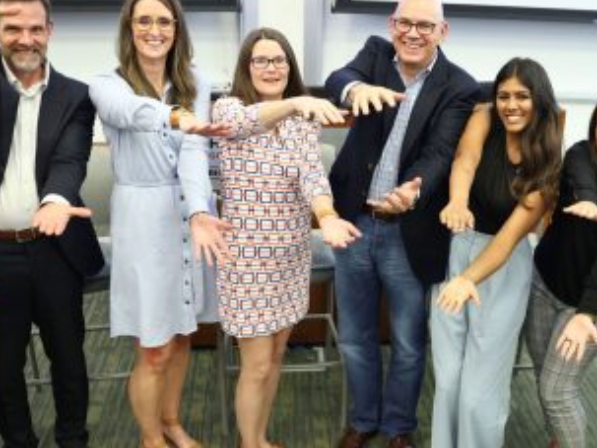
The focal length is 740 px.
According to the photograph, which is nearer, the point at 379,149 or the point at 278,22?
the point at 379,149

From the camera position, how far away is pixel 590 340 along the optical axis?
2.10 metres

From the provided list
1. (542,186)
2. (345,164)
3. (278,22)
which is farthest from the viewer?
(278,22)

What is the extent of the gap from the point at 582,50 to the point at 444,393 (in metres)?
3.72

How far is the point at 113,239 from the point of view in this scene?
2.35 m

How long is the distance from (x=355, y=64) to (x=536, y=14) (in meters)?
3.06

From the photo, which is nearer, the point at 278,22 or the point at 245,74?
the point at 245,74

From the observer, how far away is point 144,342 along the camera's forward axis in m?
2.38

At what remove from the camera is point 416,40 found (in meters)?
2.22

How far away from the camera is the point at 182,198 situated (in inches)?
91.0

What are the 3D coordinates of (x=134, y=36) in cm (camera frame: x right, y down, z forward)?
(-46, -53, 220)

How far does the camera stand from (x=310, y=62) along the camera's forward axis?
507 centimetres

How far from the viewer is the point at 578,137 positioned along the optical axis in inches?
214

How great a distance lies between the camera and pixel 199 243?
6.86ft

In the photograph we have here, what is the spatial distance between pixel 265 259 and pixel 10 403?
98cm

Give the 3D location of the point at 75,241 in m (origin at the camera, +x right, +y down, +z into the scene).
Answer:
(-0.68, 0.06, 2.36)

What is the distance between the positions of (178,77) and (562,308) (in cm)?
137

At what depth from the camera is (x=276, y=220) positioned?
2227mm

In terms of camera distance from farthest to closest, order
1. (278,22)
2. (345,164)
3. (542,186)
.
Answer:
(278,22), (345,164), (542,186)

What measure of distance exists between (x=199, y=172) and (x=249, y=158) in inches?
6.0

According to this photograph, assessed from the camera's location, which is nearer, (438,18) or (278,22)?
(438,18)

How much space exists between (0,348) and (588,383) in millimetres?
2423

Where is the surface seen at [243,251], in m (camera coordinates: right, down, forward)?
(-0.16, 0.08, 2.25)
